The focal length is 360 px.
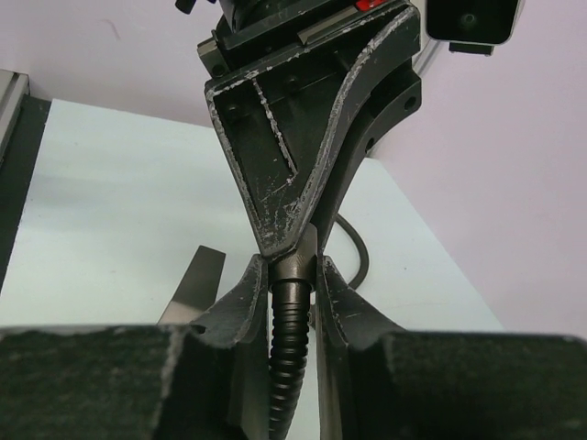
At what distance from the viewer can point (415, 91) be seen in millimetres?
186

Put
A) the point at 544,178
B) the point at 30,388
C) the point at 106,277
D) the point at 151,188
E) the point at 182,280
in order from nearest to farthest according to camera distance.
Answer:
the point at 30,388 → the point at 182,280 → the point at 106,277 → the point at 151,188 → the point at 544,178

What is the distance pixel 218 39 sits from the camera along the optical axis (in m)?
0.17

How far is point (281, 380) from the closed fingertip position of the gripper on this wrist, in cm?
5.0

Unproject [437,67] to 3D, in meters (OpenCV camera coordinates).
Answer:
(0.301, -0.336, 0.770)

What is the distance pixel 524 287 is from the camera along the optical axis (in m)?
0.59

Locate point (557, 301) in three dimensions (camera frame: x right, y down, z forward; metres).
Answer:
(0.401, 0.122, 0.548)

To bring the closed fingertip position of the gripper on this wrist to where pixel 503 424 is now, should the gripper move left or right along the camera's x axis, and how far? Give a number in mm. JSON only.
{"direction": "right", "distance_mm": 18}

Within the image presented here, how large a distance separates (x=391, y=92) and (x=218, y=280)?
20.9cm

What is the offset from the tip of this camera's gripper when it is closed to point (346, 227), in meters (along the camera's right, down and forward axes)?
(0.087, -0.007, 0.486)

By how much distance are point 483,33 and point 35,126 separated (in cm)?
59.7

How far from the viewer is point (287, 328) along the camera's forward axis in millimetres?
120

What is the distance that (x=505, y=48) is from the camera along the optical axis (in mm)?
635

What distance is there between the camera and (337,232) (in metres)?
0.62

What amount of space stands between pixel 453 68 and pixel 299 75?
2.291 feet

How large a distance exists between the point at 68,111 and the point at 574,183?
802mm

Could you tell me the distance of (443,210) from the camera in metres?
0.74

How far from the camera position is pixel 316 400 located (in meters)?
0.38

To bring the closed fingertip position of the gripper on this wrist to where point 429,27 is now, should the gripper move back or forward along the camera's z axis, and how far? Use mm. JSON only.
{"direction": "forward", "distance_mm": 42}

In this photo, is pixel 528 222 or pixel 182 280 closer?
pixel 182 280

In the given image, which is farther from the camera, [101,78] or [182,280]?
[101,78]

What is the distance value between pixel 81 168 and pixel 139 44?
0.26 m

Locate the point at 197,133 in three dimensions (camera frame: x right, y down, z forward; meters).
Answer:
(-0.190, -0.170, 0.681)

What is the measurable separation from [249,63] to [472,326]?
0.57 m

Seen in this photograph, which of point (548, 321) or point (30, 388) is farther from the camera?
point (548, 321)

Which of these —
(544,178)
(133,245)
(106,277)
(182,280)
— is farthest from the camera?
(544,178)

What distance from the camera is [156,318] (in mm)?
379
